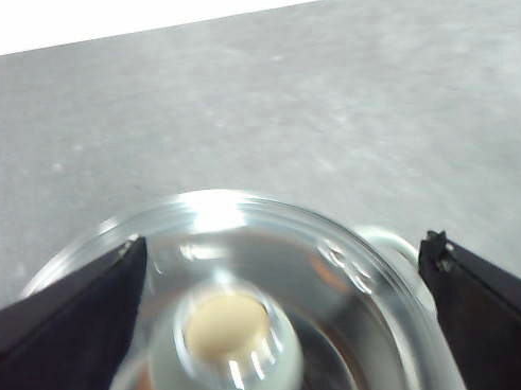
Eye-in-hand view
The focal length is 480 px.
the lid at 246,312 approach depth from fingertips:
6.3 centimetres
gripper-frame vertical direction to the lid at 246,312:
down
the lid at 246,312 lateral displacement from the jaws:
1.8 centimetres to the left
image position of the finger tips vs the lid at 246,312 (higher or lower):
higher
